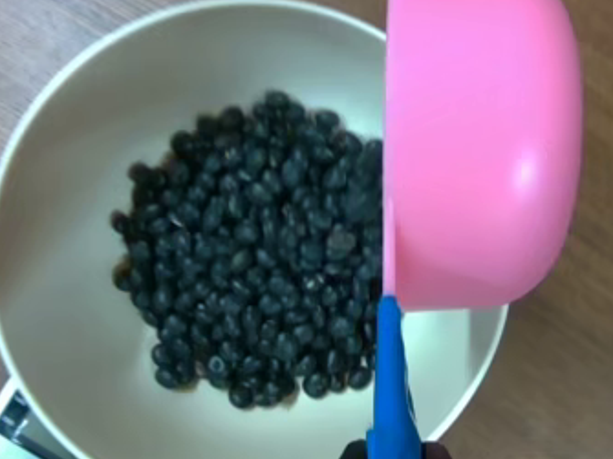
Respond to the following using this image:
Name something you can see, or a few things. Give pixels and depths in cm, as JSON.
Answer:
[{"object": "beans", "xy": [249, 255], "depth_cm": 23.8}, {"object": "pink scoop", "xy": [482, 128], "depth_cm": 11.0}]

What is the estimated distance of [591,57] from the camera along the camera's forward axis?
0.297 meters

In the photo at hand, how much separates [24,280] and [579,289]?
245 millimetres

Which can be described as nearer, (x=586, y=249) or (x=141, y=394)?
(x=141, y=394)

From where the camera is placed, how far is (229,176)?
0.805ft

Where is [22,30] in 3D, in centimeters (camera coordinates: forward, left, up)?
(31.4, 13.5, 9.6)

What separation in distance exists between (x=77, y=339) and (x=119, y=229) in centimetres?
4.6

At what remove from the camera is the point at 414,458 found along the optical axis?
0.072m

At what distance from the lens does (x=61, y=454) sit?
0.277 m

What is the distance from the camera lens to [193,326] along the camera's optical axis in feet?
0.805

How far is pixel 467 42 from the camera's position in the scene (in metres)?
0.112

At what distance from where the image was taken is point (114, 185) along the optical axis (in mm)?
245

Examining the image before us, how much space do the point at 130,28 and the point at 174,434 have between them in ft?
0.466

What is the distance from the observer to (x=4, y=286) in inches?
7.94

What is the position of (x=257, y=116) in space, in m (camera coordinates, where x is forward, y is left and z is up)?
(0.254, 0.019, 0.047)

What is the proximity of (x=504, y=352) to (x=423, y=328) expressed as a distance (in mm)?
80

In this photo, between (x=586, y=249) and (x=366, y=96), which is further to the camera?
(x=586, y=249)

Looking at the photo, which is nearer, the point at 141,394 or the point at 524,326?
the point at 141,394
